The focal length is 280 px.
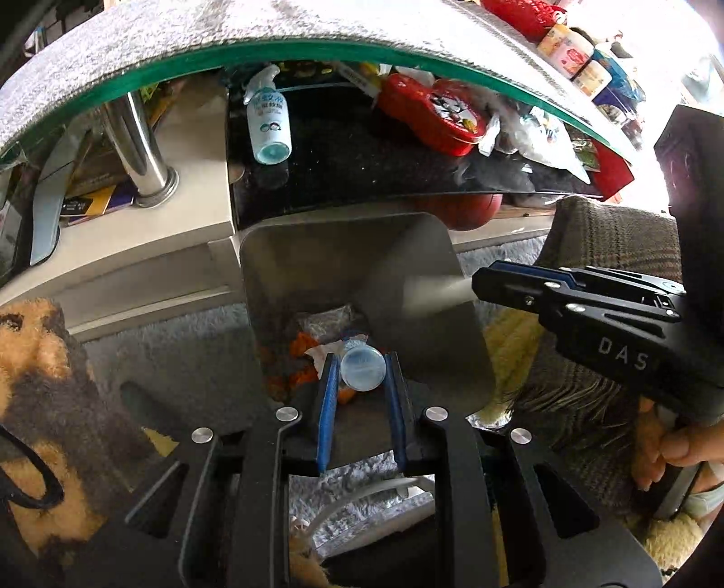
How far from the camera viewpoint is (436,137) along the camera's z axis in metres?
0.31

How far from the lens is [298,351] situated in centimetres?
19.1

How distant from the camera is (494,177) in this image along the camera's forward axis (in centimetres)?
36.1

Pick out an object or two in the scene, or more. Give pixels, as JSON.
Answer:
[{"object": "crumpled clear wrapper", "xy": [326, 319]}]

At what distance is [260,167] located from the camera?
24.8 cm

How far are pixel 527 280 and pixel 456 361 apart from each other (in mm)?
124

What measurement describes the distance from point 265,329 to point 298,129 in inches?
9.14

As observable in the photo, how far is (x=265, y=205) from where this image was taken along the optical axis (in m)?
0.24

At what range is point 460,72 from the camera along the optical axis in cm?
11.4

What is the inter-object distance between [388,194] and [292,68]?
0.722ft

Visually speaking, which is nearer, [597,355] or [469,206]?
[597,355]

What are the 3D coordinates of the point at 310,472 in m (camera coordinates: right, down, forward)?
(-0.014, 0.048, 0.062)

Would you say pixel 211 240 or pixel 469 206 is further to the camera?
pixel 469 206

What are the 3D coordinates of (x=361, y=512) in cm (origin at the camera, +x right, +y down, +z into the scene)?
(-0.2, 35.6, 34.4)

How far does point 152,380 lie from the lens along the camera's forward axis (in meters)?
0.32

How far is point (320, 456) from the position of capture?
2.54 inches

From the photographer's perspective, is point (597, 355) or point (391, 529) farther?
point (391, 529)

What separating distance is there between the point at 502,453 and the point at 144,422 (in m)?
0.47
